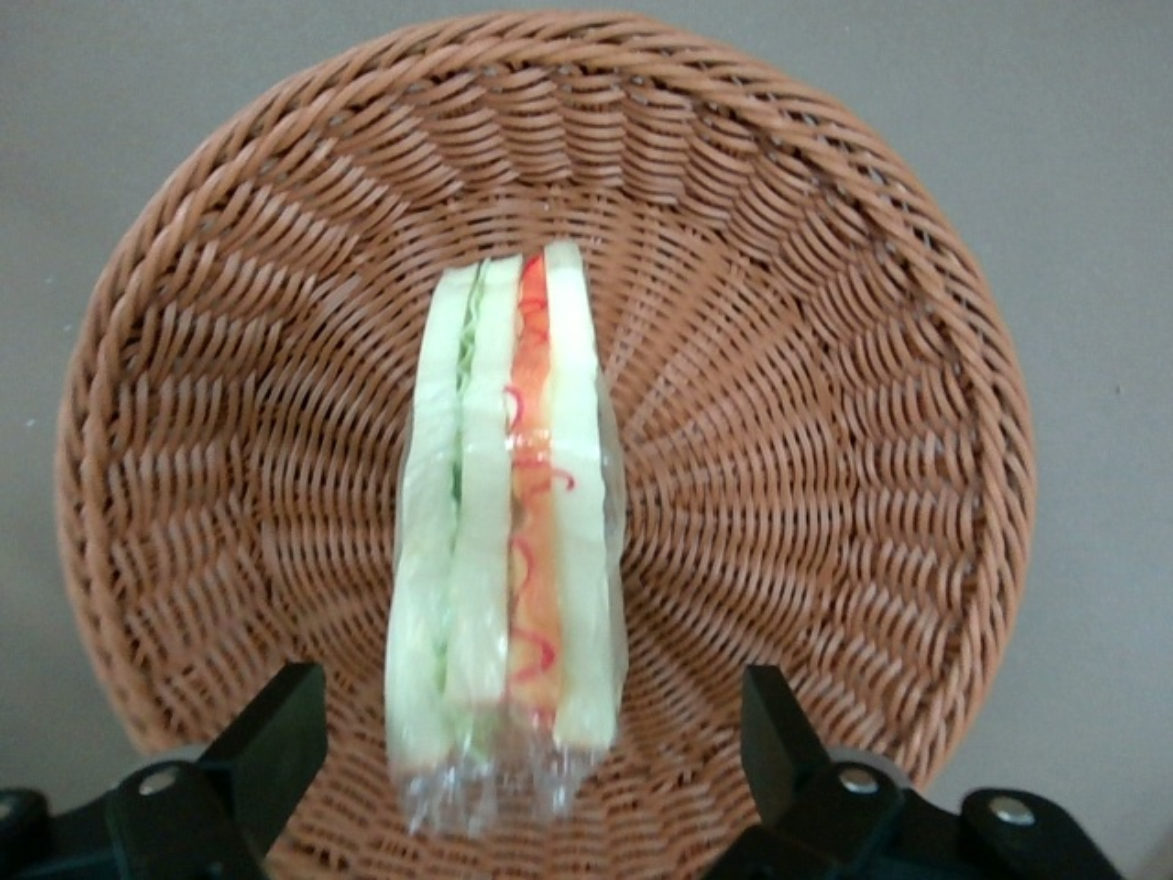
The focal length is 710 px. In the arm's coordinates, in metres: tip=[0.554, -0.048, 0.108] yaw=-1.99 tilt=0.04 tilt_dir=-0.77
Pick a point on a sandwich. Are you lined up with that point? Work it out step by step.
Sandwich: pixel (508, 550)
Spot straight below the gripper: (538, 677)
Offset right in the image ~ -0.007 m
Offset up in the image ~ 0.030 m
Image right, in the arm's axes = (cos(yaw), sin(yaw)) = (cos(-1.99), sin(-1.99)) = (-0.407, -0.913)
Image up, in the arm's axes = (-sin(yaw), cos(yaw)) = (0.913, -0.407)
Move = offset right * image right + offset up * image up = -0.007 * (-0.407, -0.913) + 0.030 * (0.913, -0.407) = (0.030, -0.006) m
Target = tip + move = (0.554, -0.048) + (0.030, -0.006) = (0.584, -0.054) m
Distance to move = sqrt(0.030**2 + (-0.006)**2) = 0.031 m
Lined up (within 0.02 m)? 0.031 >= 0.02, so no
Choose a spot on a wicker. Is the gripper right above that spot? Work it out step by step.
Wicker: pixel (825, 459)
Spot straight below the gripper: (538, 677)
Offset right in the image ~ 0.097 m
Offset up in the image ~ 0.036 m
Image right, in the arm's axes = (cos(yaw), sin(yaw)) = (cos(-1.99), sin(-1.99)) = (-0.407, -0.913)
Image up, in the arm's axes = (-sin(yaw), cos(yaw)) = (0.913, -0.407)
Move = offset right * image right + offset up * image up = 0.097 * (-0.407, -0.913) + 0.036 * (0.913, -0.407) = (-0.007, -0.103) m
Target = tip + move = (0.554, -0.048) + (-0.007, -0.103) = (0.547, -0.151) m
Distance to move = sqrt((-0.007)**2 + (-0.103)**2) = 0.103 m
Lined up (within 0.02 m)? 0.103 >= 0.02, so no
